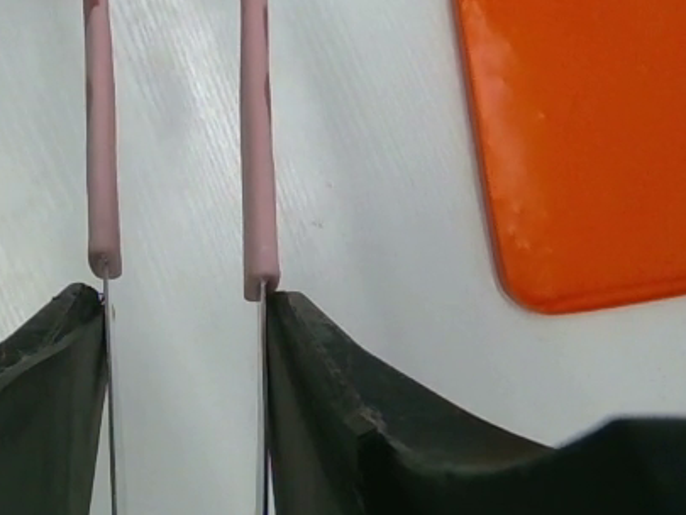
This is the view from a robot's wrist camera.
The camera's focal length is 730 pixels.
depth at the flat orange lid at (669, 109):
0.391 m
straight-line distance the flat orange lid at (669, 109) to the spot at (12, 170):
0.320 m
depth at the spot at (558, 156):
0.377 m
point-to-point distance the spot at (664, 185)–the spot at (549, 371):
0.107 m
